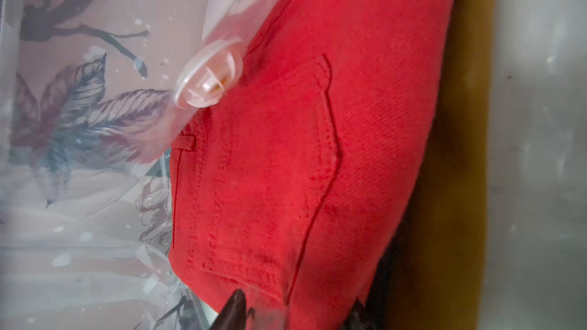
Before grasping, in my camera's picture, do I need to go up or down to point straight at the red cloth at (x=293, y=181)?
Up in the wrist-cam view.
Along the approach axis only, how far from the fingertips to the red cloth, in cm?
Looks like 3.6 cm.
